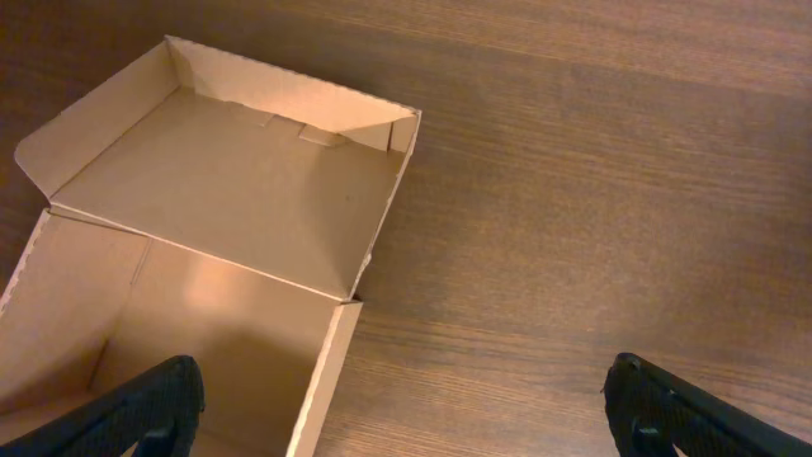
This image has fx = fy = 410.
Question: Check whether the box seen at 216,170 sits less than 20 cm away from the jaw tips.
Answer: nope

